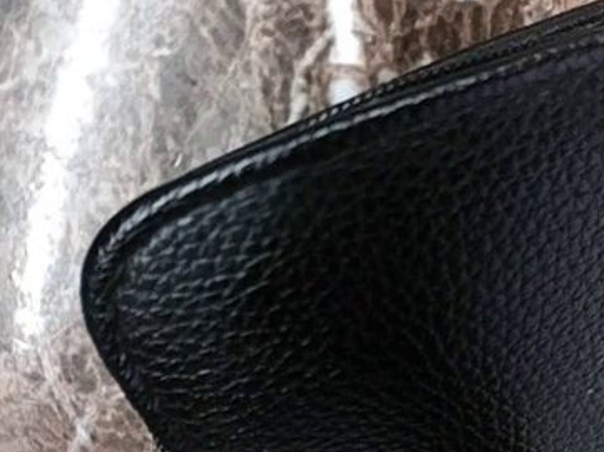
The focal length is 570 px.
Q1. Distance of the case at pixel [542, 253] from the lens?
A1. 3.1 in, roughly.

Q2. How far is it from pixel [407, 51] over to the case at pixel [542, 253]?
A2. Around 1.6 in.

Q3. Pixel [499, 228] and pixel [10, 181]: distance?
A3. About 3.1 in.

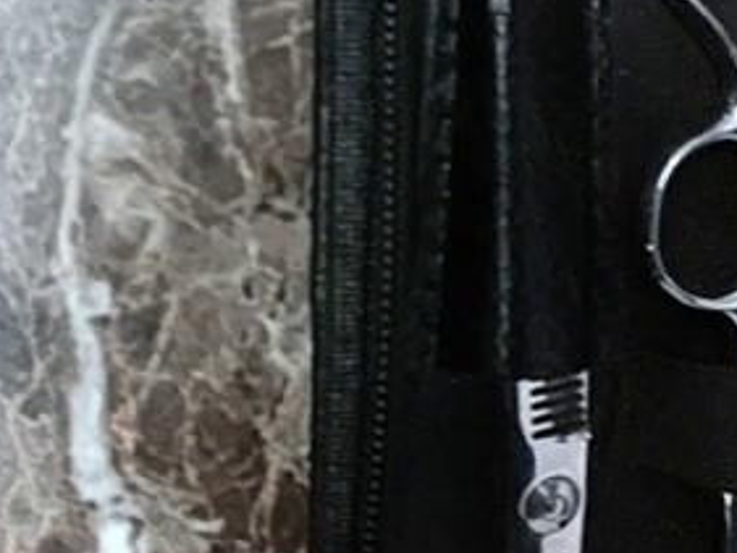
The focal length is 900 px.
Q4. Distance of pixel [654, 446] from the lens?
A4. 4.6 in, roughly.

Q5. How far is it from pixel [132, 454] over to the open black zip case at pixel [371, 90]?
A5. Around 2.3 in.

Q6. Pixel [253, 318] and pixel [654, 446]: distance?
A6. About 2.2 in.

